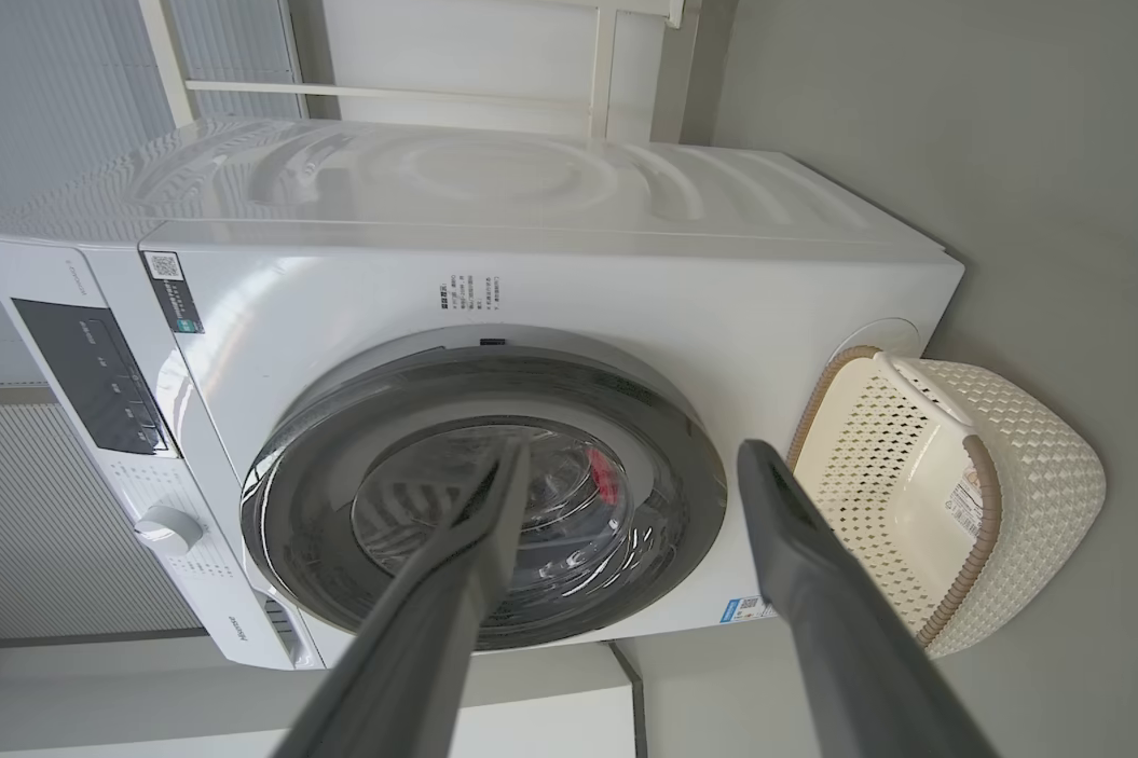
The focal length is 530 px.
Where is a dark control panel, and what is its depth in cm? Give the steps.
Location: (87, 374)
Endpoints: (59, 303), (143, 454)
Size in the image = sqrt((143 - 59)**2 + (454 - 303)**2) = 173 px
Physical size ~ 14.7 cm
Depth = focal length * physical size / size in the image = 530 * 14.7 / 173 = 45.0 cm
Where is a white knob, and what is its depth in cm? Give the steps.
Location: (165, 531)
Endpoints: (147, 511), (189, 550)
Size in the image = sqrt((189 - 147)**2 + (550 - 511)**2) = 57 px
Physical size ~ 5.5 cm
Depth = focal length * physical size / size in the image = 530 * 5.5 / 57 = 51.1 cm
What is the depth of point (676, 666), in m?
1.540
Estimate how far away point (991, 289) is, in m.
0.503
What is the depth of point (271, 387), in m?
0.453
